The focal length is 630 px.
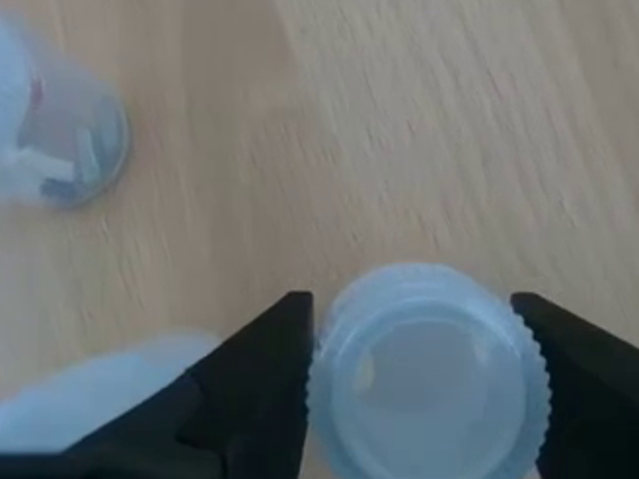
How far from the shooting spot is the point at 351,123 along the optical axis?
0.148m

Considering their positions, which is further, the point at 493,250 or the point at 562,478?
the point at 493,250

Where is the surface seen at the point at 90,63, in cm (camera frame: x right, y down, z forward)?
(-5.6, -4.3, 15.6)

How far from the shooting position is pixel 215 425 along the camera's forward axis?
0.063 metres

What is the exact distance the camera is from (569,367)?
3.24 inches

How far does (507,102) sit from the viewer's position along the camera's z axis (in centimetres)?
14.4

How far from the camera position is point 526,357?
0.083 metres

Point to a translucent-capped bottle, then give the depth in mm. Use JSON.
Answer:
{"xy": [425, 388], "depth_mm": 83}

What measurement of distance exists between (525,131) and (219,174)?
7.3cm

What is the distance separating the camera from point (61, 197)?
148 mm

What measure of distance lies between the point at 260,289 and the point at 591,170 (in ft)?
0.270

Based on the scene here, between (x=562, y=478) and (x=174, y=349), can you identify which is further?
(x=174, y=349)

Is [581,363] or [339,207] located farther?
[339,207]

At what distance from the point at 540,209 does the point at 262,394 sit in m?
0.096

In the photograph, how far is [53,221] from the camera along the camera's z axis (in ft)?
0.514

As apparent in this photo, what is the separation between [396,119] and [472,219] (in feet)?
0.096

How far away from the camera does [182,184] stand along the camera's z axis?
15.3 cm

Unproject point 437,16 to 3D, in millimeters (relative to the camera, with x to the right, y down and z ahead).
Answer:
(28, -53, 146)
